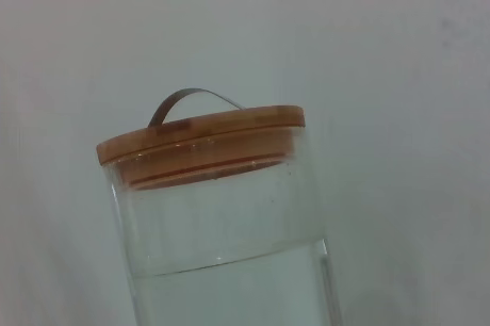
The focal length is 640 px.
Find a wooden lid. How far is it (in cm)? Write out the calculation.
Location: (281, 116)
Edge pixels: (97, 150), (303, 112)
Apparent size = √((303 - 97)² + (150 - 112)²) = 209 px
Actual size ≈ 14.0 cm
Distance = focal length × actual size / apparent size = 640 × 14.0 / 209 = 42.9 cm
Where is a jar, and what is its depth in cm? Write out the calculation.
Location: (222, 228)
Edge pixels: (130, 286), (327, 250)
Apparent size = √((327 - 130)² + (286 - 250)²) = 200 px
Actual size ≈ 14.3 cm
Distance = focal length × actual size / apparent size = 640 × 14.3 / 200 = 45.8 cm
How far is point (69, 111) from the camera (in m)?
0.942
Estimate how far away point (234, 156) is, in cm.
40.7
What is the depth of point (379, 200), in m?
0.549
